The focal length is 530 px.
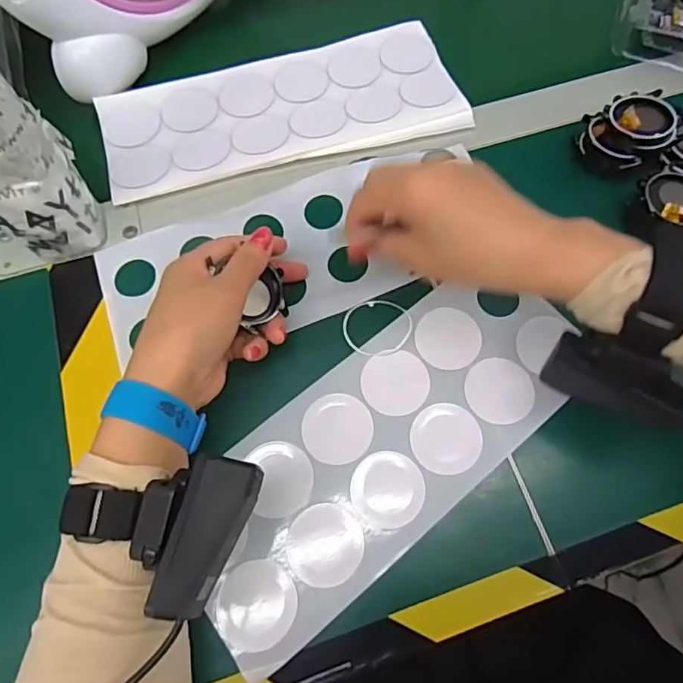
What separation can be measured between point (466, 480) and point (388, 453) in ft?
0.158

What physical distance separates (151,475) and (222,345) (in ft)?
0.246

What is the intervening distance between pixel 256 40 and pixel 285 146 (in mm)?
206

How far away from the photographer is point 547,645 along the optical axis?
423 mm

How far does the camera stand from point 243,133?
41.2 centimetres

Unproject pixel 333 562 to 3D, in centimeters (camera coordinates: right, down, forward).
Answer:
(-0.3, 12.2, 29.6)

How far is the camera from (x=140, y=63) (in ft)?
1.448

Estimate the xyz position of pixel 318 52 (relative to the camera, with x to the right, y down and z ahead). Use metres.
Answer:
(-0.019, -0.243, 0.439)

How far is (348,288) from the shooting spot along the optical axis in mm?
365

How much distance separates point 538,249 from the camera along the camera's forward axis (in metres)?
0.247

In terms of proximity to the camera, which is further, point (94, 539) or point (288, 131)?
point (288, 131)

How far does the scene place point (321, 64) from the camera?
43.6 cm

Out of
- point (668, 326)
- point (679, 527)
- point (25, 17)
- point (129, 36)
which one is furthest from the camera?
point (129, 36)

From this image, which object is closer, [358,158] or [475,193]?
[475,193]

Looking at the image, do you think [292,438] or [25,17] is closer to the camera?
[292,438]

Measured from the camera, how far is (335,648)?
283 millimetres

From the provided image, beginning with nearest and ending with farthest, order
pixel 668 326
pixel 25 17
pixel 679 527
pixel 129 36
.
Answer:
pixel 668 326
pixel 679 527
pixel 25 17
pixel 129 36

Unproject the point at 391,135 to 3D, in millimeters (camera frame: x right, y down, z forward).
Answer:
(39, -161, 406)

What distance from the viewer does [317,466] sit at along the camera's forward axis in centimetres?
31.5

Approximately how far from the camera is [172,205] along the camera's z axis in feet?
1.292

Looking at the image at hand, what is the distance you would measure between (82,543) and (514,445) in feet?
0.759

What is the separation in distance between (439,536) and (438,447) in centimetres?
5.0

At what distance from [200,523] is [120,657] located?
0.064m
